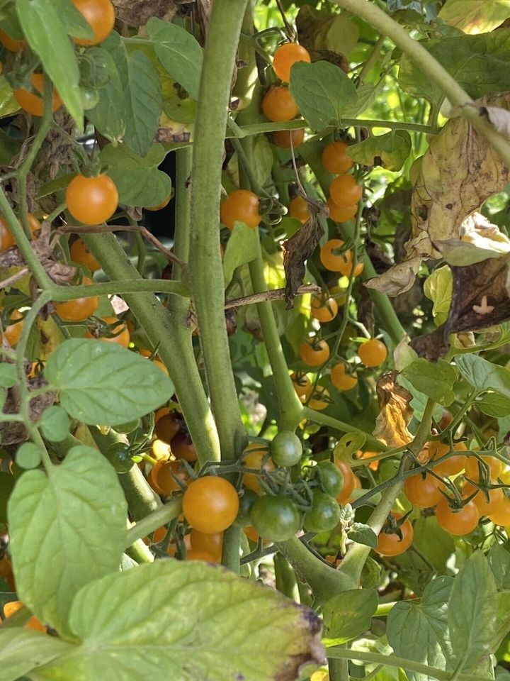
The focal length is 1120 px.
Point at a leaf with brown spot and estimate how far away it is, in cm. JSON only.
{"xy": [393, 411], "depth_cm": 54.4}
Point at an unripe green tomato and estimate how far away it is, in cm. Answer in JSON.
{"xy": [321, 513], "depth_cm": 38.3}
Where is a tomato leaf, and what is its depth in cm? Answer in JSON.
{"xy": [64, 532], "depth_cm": 33.3}
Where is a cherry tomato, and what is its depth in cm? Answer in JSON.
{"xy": [210, 504], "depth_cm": 37.1}
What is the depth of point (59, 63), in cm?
31.5
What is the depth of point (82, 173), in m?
0.397
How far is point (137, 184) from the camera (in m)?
0.443
